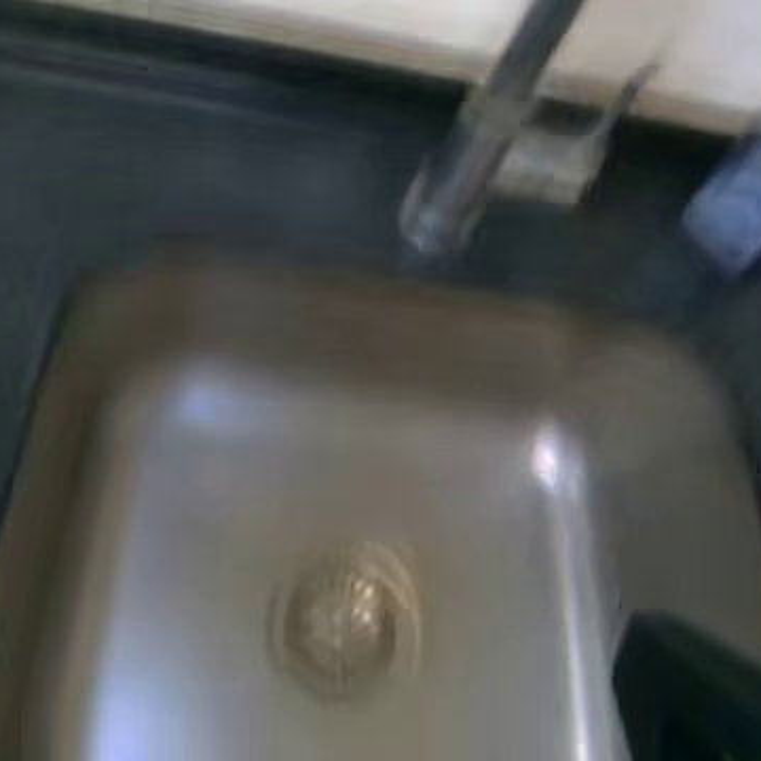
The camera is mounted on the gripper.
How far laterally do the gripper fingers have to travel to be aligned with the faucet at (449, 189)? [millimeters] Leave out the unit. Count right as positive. +94
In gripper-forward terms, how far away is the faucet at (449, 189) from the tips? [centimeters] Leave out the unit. 35.0
